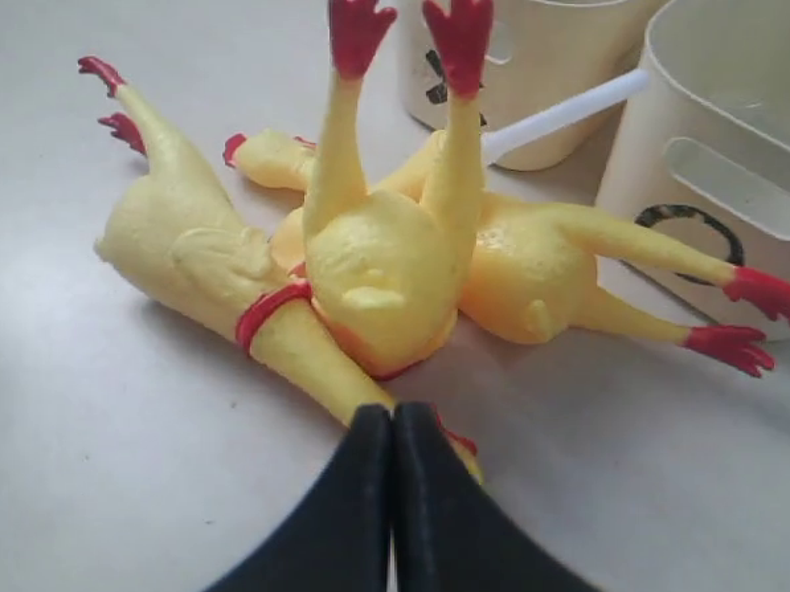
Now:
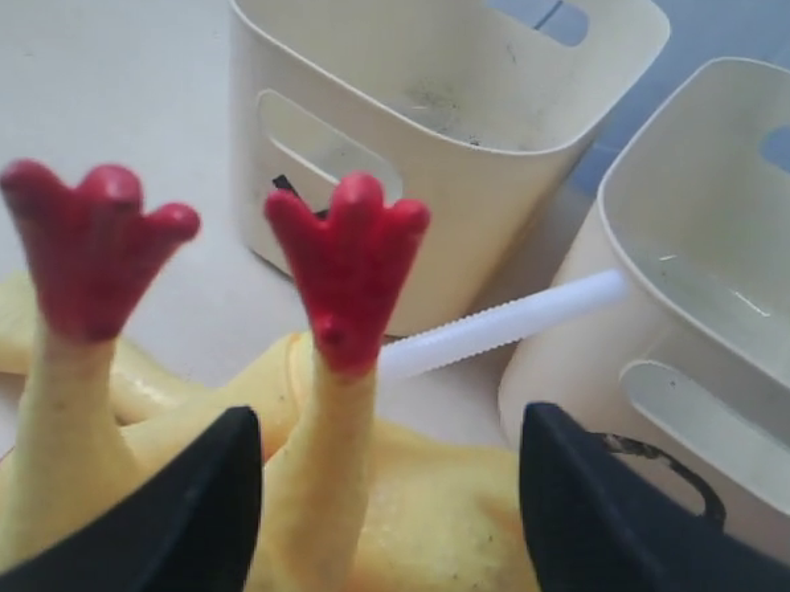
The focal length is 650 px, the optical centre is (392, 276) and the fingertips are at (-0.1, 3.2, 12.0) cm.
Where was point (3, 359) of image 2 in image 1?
[272, 175]
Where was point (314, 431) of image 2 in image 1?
[449, 139]
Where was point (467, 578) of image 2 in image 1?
[547, 264]
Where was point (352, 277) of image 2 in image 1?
[461, 39]
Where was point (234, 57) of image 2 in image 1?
out of view
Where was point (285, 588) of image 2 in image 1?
[439, 230]
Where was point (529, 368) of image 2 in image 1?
[610, 180]
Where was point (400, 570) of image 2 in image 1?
[506, 259]
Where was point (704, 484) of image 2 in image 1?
[727, 230]
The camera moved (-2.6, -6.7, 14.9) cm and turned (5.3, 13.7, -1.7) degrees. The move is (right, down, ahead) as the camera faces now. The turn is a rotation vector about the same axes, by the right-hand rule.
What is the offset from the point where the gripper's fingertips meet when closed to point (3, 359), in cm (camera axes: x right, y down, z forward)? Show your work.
Same point in image 1: (272, 175)
Lens distortion: small
With the camera's turn undone = (272, 175) rotated by (-5.3, -13.7, 1.7) degrees = (105, 225)
Parallax in y = 225 - 359 = -134 px
Pixels from centre = 225 - 276 = -51 px
Depth = (focal length * move down - pixels from centre * move ahead) / parallax = (650 * (-6.7) - (-51) * 14.9) / (-134) = (-4355 - (-759.9)) / (-134) = -3595.1 / (-134) = 26.8 cm
Right of the camera ~ -15.8 cm
Down from the camera ~ 3.4 cm
From the fingertips = (right, down, depth) - fingertips = (-15.8, 3.4, 26.8) - (-0.1, 3.2, 12.0) = (-15.7, 0.2, 14.8) cm
Between the fingers? no
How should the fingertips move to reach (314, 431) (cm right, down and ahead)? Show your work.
Same point in image 1: (449, 139)
Lens distortion: small
With the camera's turn undone = (449, 139) rotated by (-5.3, -13.7, 1.7) degrees = (296, 200)
Parallax in y = 200 - 431 = -231 px
Pixels from centre = 200 - 276 = -76 px
Depth = (focal length * move down - pixels from centre * move ahead) / parallax = (650 * (-6.7) - (-76) * 14.9) / (-231) = (-4355 - (-1132.4)) / (-231) = -3222.6 / (-231) = 14.0 cm
Right of the camera = (x - centre x) * depth / focal length = (314 - 392) * 14.0 / 650 = -1.7 cm
Down from the camera = (y - centre y) * depth / focal length = (431 - 276) * 14.0 / 650 = 3.3 cm
From the fingertips = (right, down, depth) - fingertips = (-1.7, 3.3, 14.0) - (-0.1, 3.2, 12.0) = (-1.6, 0.1, 2.0) cm
Between the fingers? no
